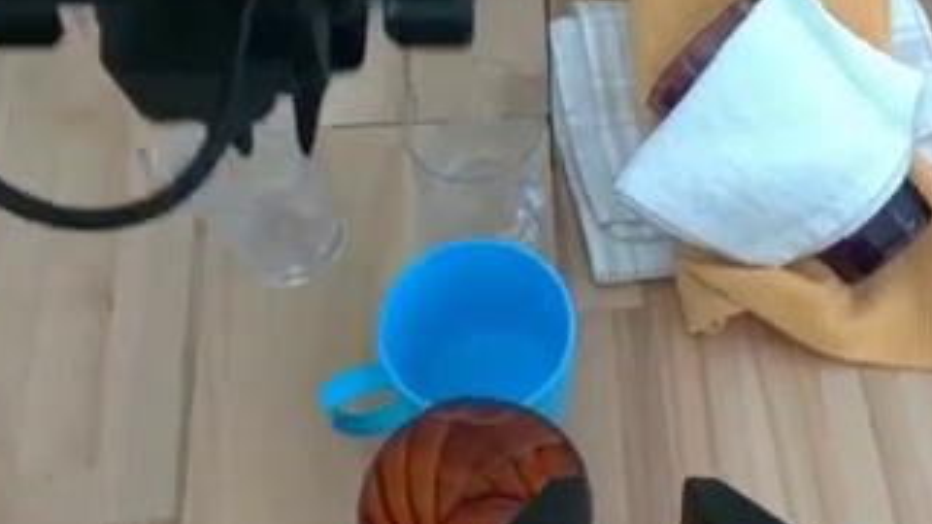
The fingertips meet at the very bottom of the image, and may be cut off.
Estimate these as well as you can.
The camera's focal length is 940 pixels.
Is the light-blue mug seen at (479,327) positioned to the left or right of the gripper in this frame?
From what I can see, left.
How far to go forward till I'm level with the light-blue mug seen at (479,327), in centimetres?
About 36.7 centimetres, forward only.
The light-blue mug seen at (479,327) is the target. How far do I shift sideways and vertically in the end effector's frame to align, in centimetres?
The gripper should go 5.0 centimetres left and 10.4 centimetres down.
